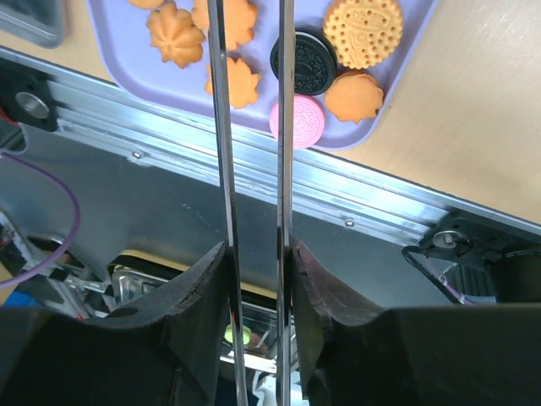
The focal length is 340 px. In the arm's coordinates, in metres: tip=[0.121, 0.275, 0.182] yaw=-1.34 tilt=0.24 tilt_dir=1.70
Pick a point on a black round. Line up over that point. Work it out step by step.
Black round: at (304, 61)
Spot straight below the gripper: (309, 93)
Gap right in the image ≈ -0.005 m
Gap up in the image ≈ 0.024 m
Image right, in the arm's axes = (cos(yaw), sin(yaw)) = (cos(-1.34), sin(-1.34)) = (0.229, -0.973)
Image up, in the arm's axes = (-sin(yaw), cos(yaw)) = (0.973, 0.229)
Move = gap right × image right + gap up × image up = -0.005 × (0.229, -0.973) + 0.024 × (0.973, 0.229) = (0.022, 0.010) m
Target = tip + move = (0.121, 0.275) + (0.022, 0.010) = (0.143, 0.285) m
Distance to move = √(0.022² + 0.010²) = 0.024 m
Lined up already (within 0.02 m)? 0.024 ≥ 0.02, so no
